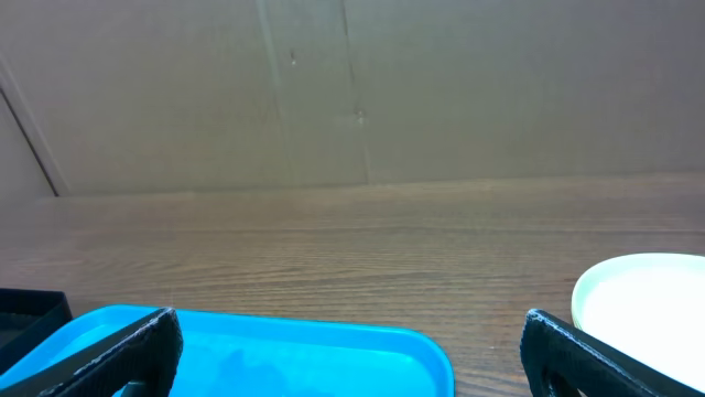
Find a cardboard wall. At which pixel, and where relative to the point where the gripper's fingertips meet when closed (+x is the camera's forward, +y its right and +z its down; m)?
(353, 88), offset (0.504, 0.006, -0.216)

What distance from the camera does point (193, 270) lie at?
1.592 feet

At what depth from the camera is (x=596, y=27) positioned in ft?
1.567

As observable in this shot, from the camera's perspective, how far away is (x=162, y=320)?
87mm

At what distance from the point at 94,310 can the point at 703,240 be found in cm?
67.3

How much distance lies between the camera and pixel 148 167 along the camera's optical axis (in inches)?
31.23

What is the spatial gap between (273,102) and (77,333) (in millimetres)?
443

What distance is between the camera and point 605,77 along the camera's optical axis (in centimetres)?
49.9

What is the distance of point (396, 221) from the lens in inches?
20.48

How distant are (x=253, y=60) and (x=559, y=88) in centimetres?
49.2

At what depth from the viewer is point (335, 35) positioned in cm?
57.1

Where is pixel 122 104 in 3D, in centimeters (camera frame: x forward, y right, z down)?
(74.1, -47.3, -19.4)

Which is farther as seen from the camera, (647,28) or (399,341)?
(647,28)

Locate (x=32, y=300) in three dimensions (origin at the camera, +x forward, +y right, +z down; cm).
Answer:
(41.3, -36.9, 12.0)

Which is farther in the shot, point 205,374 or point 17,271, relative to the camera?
point 17,271

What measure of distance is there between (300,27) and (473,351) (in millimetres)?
526

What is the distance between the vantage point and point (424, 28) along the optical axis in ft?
1.749

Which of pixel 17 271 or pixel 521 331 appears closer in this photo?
pixel 521 331
